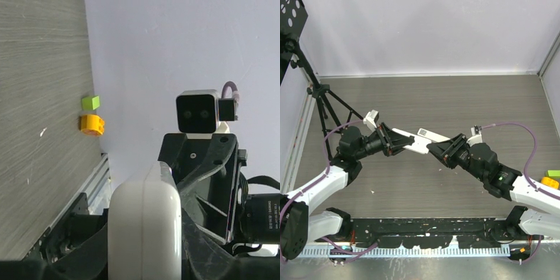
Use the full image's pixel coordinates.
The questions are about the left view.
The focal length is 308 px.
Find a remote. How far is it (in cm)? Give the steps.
Pixel: (145, 206)
Endpoints: (107, 251), (181, 251)
Apparent size = 181 - 107 = 74 px
True size ≈ 1.7 cm
Depth = focal length × true size / apparent size = 308 × 1.7 / 74 = 7.1 cm
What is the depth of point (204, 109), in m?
0.31
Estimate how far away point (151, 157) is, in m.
0.83
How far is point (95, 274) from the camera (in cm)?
6.9
